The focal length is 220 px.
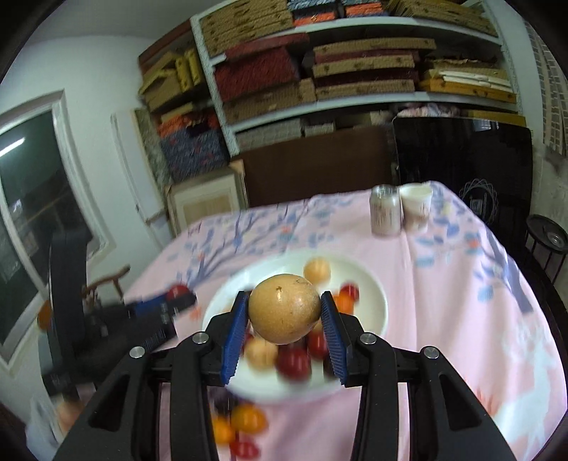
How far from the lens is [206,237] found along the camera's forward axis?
2.040 ft

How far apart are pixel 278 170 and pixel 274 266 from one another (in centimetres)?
90.8

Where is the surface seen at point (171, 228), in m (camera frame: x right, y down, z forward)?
(-0.877, -0.106, 1.531)

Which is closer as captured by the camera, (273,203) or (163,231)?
(273,203)

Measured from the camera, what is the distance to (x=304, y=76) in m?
0.929

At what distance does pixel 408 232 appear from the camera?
0.399m

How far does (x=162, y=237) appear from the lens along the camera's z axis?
1.443m

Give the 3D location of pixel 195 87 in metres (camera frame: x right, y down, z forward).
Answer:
(-0.600, -1.032, 1.096)

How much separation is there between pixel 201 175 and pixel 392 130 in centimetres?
116.5

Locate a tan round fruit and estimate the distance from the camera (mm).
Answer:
[283, 309], 99 mm

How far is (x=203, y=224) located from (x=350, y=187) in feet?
2.570

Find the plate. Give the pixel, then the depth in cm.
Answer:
(369, 294), 28.0 cm

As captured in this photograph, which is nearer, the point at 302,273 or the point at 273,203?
the point at 302,273

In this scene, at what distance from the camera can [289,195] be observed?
4.000ft

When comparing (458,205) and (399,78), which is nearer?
(458,205)

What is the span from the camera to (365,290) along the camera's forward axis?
29.0 cm

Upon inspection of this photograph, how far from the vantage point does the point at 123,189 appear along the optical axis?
3.662ft

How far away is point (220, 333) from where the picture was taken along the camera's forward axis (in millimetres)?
81

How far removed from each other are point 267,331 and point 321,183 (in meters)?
1.129
